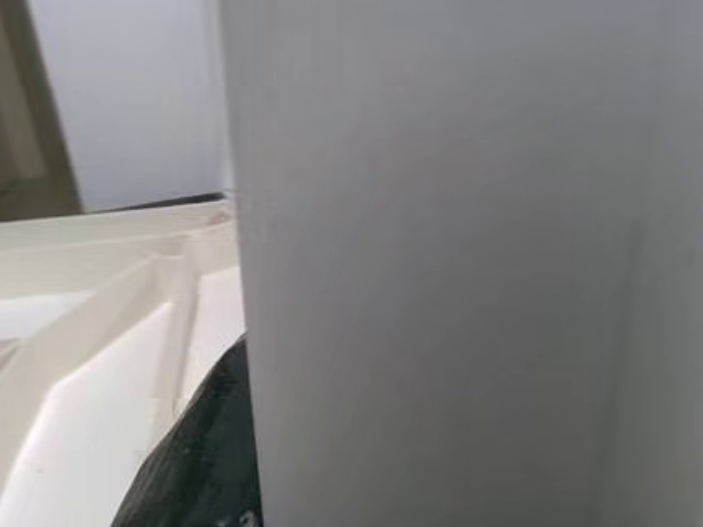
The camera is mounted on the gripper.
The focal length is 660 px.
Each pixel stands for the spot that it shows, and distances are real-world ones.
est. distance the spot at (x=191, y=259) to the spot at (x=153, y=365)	10 centimetres
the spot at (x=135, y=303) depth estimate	40 centimetres
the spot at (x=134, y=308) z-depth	40 centimetres
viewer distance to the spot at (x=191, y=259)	43 centimetres
